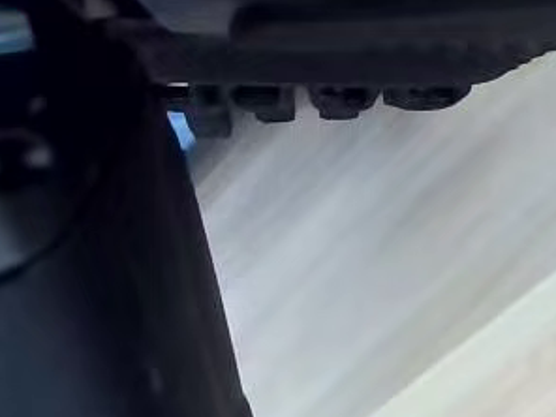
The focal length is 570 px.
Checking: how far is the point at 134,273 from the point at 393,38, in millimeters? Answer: 38
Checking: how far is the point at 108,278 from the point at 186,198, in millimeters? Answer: 22
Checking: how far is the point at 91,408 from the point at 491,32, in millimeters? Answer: 57
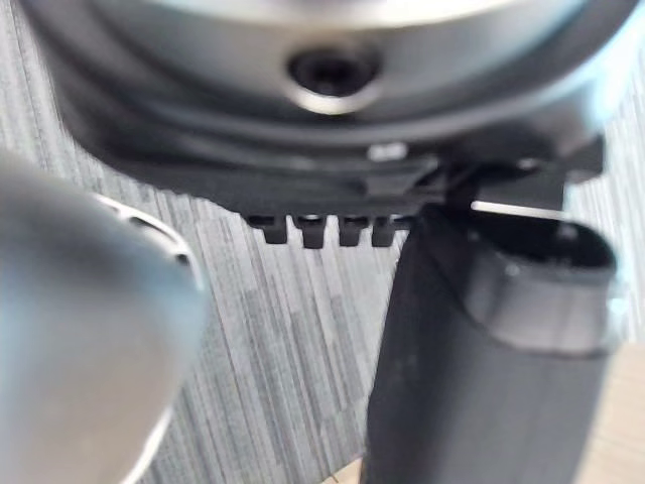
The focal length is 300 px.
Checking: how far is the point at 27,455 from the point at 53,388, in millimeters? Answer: 18
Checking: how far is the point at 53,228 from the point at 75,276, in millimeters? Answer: 18
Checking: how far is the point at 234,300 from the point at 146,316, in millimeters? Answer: 428
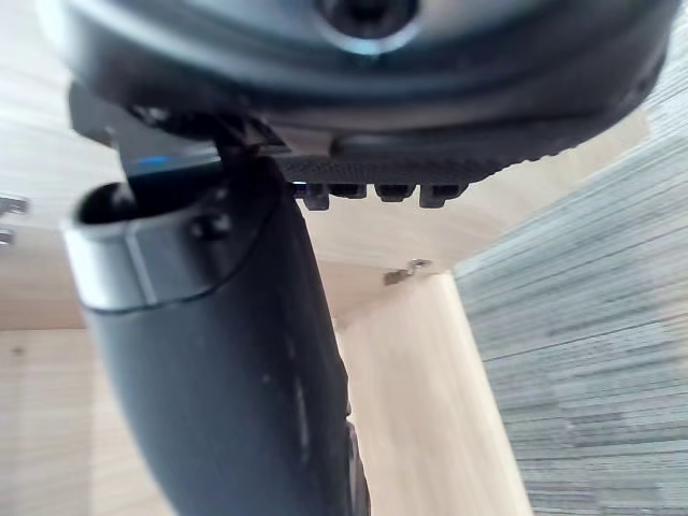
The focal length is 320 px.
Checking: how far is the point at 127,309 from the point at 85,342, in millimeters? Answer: 601
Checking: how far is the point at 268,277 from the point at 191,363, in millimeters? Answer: 20
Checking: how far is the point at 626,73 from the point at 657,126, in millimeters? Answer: 628
